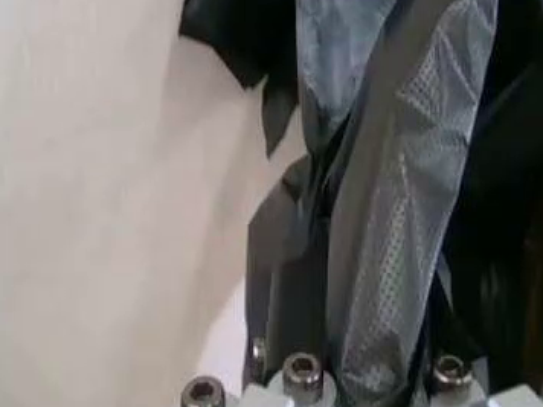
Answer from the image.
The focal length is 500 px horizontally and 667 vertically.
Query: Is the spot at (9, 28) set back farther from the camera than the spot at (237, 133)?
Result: nope
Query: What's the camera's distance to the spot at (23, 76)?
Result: Maybe 13.5 inches.
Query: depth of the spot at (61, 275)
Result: 16.1 inches or so.
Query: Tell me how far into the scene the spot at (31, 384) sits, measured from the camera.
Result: Its depth is about 17.5 inches.
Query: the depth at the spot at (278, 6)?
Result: Approximately 13.8 inches.
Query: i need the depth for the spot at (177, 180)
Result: I'd estimate 15.8 inches.
